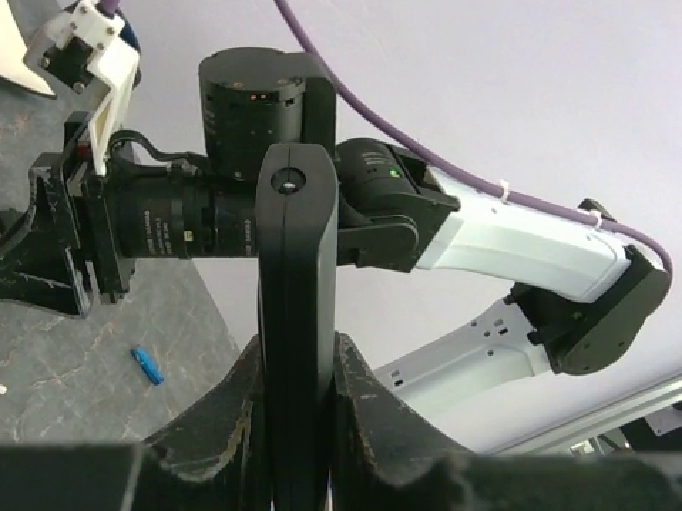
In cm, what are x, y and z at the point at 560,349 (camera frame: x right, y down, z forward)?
(18.5, 8.0, 47.7)

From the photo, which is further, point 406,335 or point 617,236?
point 406,335

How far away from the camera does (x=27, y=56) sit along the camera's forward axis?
0.881 feet

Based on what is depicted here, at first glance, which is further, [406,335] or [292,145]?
[406,335]

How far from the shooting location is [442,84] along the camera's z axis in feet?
2.651

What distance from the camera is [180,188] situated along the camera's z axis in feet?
1.035

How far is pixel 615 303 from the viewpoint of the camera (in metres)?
0.442

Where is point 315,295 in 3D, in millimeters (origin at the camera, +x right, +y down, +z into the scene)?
(-4, 6, 88)

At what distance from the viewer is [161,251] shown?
325 millimetres

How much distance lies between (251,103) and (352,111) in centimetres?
56.3

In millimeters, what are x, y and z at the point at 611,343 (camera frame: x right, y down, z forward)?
(225, 74, 474)

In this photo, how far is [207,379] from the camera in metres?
0.652

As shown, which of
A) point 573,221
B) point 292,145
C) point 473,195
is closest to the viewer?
point 292,145

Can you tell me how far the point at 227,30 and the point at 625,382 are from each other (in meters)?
0.782

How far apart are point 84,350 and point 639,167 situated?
75.9cm

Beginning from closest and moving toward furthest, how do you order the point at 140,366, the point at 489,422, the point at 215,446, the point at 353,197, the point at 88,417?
the point at 215,446 → the point at 353,197 → the point at 88,417 → the point at 140,366 → the point at 489,422

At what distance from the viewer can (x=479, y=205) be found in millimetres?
373

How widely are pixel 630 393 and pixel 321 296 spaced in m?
0.896

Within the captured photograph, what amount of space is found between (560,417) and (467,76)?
1.731 feet

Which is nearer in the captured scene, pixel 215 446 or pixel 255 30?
pixel 215 446

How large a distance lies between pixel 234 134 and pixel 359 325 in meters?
0.595

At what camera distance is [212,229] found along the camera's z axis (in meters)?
0.321

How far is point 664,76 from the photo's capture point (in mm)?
798
